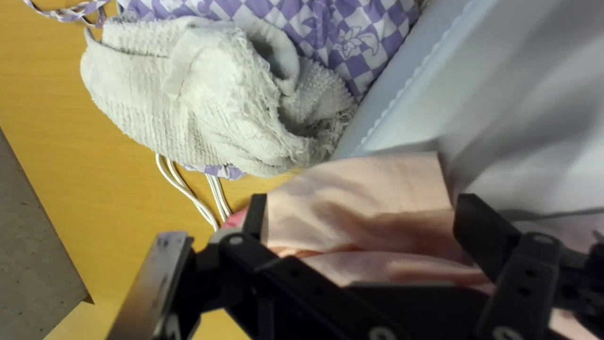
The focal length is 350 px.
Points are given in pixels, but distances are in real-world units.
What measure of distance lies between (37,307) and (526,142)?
0.798m

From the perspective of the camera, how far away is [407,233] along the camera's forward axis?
0.161 meters

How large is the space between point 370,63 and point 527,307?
0.688 ft

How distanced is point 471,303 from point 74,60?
49.0 cm

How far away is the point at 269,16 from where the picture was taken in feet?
0.734

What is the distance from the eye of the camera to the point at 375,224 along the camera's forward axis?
6.39 inches

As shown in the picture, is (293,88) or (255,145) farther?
(255,145)

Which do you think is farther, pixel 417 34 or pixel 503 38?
pixel 417 34

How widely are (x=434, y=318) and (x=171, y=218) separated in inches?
18.90

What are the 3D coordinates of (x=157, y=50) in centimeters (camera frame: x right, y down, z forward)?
(-10.4, -8.7, 25.0)

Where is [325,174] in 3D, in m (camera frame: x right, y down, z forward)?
(0.012, 0.002, 0.170)

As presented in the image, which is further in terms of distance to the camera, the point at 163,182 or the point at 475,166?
the point at 163,182

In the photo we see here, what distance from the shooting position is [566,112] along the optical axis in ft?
0.460

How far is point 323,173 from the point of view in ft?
0.559

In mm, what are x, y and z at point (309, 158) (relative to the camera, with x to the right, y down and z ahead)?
(6, -8, 244)

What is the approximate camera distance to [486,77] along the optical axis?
0.144 metres

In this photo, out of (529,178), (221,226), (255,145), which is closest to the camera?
(529,178)

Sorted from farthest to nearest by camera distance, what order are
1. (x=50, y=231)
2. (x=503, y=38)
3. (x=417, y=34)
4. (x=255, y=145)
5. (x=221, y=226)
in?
(x=50, y=231), (x=221, y=226), (x=255, y=145), (x=417, y=34), (x=503, y=38)

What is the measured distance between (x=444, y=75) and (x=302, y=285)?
112mm

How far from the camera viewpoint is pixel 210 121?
270 mm

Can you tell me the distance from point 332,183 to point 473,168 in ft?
0.220

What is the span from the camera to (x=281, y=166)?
280mm

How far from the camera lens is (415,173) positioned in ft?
0.529
